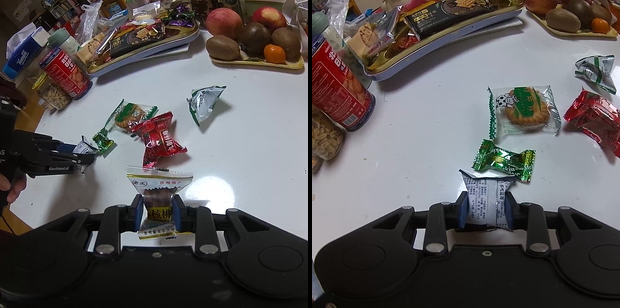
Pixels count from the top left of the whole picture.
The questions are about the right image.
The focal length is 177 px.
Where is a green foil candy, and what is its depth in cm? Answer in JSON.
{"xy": [504, 162], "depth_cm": 17.3}
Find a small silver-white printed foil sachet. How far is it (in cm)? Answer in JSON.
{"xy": [486, 198], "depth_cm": 13.9}
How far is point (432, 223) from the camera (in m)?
0.078
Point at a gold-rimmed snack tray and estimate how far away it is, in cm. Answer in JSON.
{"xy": [429, 50], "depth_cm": 21.7}
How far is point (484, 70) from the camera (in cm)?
23.2
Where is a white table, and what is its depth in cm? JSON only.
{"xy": [415, 132], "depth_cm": 20.7}
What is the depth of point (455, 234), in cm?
16.1
